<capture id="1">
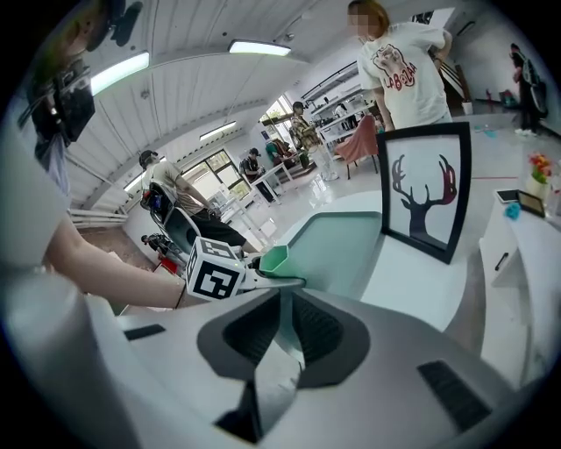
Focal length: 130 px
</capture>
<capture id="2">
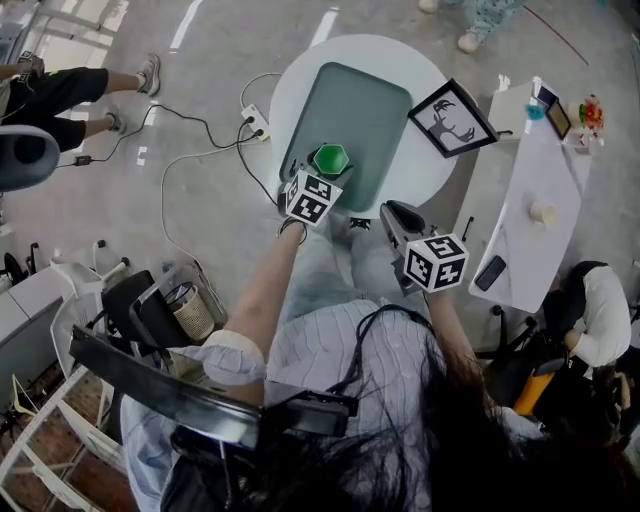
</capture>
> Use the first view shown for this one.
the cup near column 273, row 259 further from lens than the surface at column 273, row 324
Yes
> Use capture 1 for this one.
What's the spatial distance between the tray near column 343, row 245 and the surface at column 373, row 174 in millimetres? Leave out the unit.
2105
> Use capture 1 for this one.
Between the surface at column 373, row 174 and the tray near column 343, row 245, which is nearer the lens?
tray near column 343, row 245
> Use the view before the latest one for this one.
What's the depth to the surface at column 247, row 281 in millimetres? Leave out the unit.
201
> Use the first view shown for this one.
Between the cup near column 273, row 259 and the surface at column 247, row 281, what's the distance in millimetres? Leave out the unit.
87
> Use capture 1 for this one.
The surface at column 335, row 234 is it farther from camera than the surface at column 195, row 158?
No
